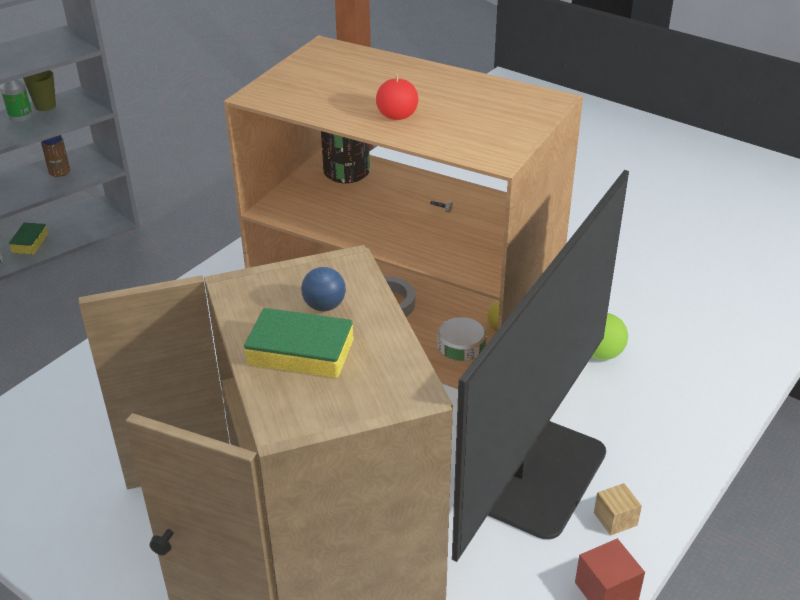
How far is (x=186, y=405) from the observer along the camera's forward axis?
58.40 inches

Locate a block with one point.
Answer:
[617,509]

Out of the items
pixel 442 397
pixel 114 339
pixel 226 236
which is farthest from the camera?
pixel 226 236

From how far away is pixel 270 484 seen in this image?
1142mm

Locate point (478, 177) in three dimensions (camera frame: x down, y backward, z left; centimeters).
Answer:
(-27.0, -225.1, -17.3)

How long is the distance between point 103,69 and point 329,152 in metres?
1.425

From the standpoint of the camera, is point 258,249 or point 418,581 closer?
point 418,581

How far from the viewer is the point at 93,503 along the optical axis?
1.533m

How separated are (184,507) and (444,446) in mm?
318

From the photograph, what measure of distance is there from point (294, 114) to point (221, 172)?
6.649ft

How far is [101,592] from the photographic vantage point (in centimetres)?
140.8

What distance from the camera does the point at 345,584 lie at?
1296 millimetres

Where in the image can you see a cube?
(609,573)

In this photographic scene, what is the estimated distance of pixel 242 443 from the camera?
53.80 inches

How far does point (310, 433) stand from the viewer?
113.9cm

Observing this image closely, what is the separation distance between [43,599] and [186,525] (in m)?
0.313

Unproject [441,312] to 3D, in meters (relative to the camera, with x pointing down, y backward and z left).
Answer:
(0.023, -1.873, -0.076)

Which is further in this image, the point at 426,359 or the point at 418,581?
the point at 418,581

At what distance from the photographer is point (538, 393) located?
4.717 feet
